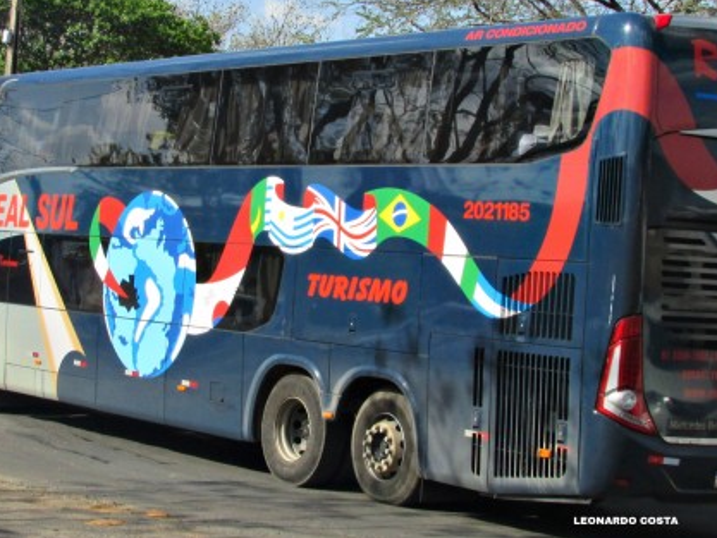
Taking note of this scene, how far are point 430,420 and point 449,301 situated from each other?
1.02 metres

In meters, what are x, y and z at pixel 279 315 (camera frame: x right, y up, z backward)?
(-0.77, -0.45, -13.29)

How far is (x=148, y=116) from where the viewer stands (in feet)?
49.8

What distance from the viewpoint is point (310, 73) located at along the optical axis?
13.3 meters

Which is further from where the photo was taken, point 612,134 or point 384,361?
point 384,361

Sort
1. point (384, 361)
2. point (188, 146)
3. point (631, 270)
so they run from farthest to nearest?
point (188, 146) → point (384, 361) → point (631, 270)

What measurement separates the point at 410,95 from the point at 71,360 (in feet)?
20.6

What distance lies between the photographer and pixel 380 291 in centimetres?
1211

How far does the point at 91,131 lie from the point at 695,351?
848 centimetres

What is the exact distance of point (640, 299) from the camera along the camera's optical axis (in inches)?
394

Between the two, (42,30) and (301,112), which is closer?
(301,112)

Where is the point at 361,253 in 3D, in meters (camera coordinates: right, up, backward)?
(0.03, 0.14, -12.34)

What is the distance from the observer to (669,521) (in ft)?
41.0

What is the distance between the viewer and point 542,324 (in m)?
10.6

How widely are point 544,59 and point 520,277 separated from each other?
1.76m

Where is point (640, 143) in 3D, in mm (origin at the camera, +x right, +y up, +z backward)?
(2081, 927, -9971)

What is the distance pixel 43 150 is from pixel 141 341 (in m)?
3.25

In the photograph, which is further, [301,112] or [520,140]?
[301,112]

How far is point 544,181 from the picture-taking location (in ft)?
34.8

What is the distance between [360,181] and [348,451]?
2630mm

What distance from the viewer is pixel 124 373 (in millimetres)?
15366

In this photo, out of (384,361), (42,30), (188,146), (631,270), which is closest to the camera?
(631,270)

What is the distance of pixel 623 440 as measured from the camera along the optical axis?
32.6 feet
